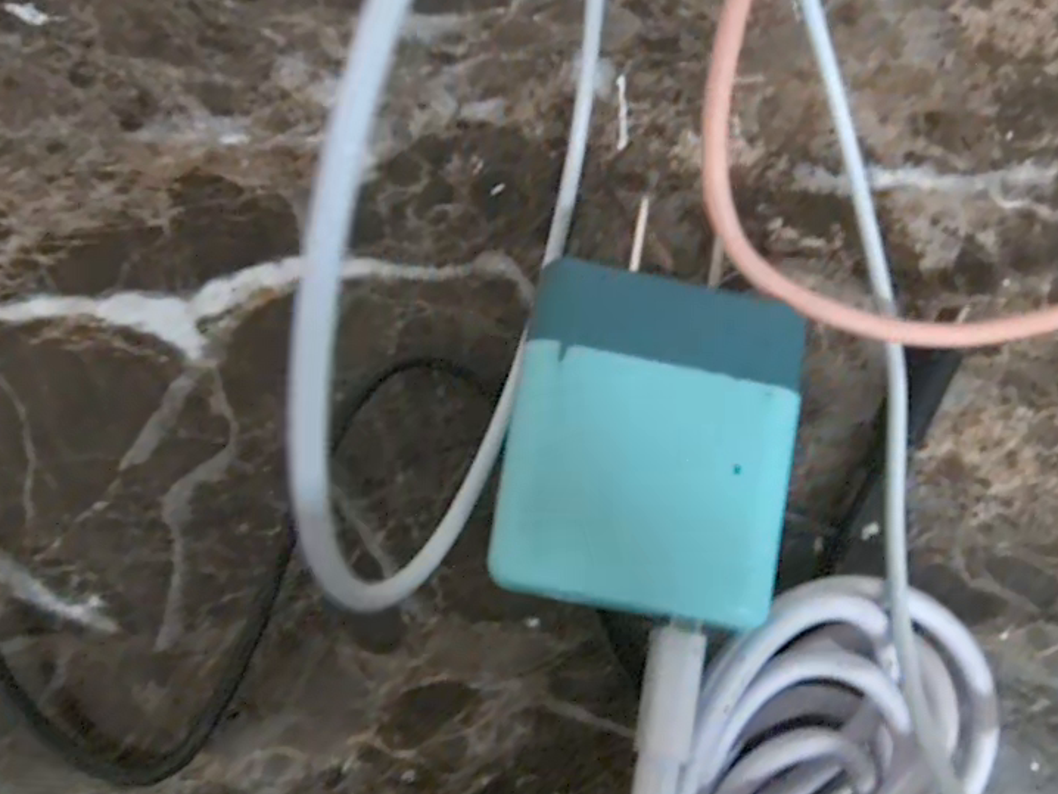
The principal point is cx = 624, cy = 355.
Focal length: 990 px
Can you work out the 3D position of the teal plug relative to the camera? Please use x right, y down, z forward and give the numbers in inches.
(0.2, 0.4, 5.5)

